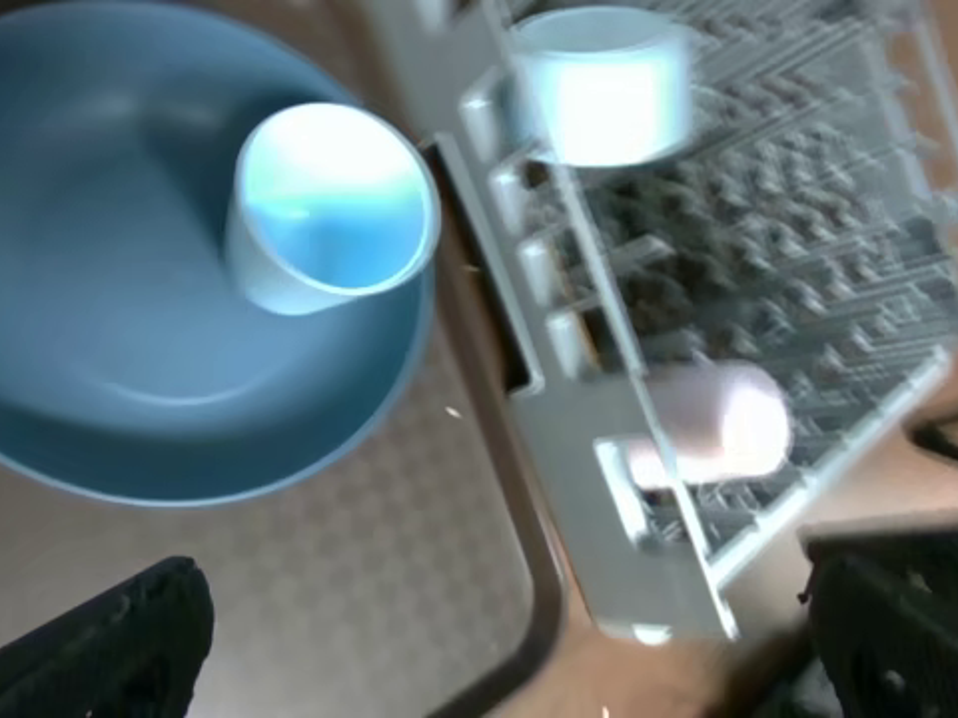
Would at least one of these be false in the camera view: 'the light-blue plastic cup is left of the gripper', 'the gripper is right of the light-blue plastic cup'? -> No
When the large blue round plate at pixel <68, 330> is dragged toward the photo's centre, which side of it leads, left or right? -> Right
If you guide a person facing the camera toward the light-blue plastic cup by clock directions, with 12 straight ahead, is it closer to 3 o'clock or 9 o'clock? -> 3 o'clock
